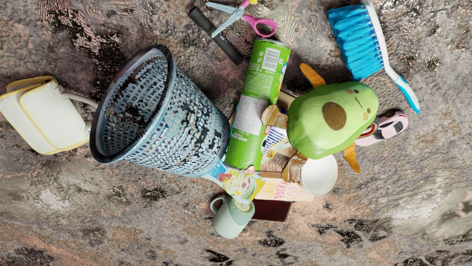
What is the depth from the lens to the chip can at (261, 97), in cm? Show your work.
Edge pixels: (273, 40), (239, 170)
True span across the view: about 24.4 cm
Apparent span = sqrt((273 - 239)^2 + (170 - 40)^2) = 134 px
Focal length: about 340 px
Depth = focal length * true span / apparent span = 340 * 24.4 / 134 = 61.9 cm
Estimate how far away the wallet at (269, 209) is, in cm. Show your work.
Edge pixels: (253, 201), (291, 204)
True span across the view: about 10.7 cm
Apparent span = sqrt((291 - 253)^2 + (204 - 201)^2) = 38 px
Depth = focal length * true span / apparent span = 340 * 10.7 / 38 = 95.7 cm
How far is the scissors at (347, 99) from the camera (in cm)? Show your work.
Edge pixels: (289, 134), (371, 87)
True span across the view: about 19.9 cm
Apparent span = sqrt((371 - 289)^2 + (134 - 87)^2) = 95 px
Depth = focal length * true span / apparent span = 340 * 19.9 / 95 = 71.2 cm
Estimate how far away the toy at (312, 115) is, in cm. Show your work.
Edge pixels: (300, 65), (300, 176)
True span across the view: about 20.2 cm
Apparent span = 176 - 65 = 111 px
Depth = focal length * true span / apparent span = 340 * 20.2 / 111 = 61.9 cm
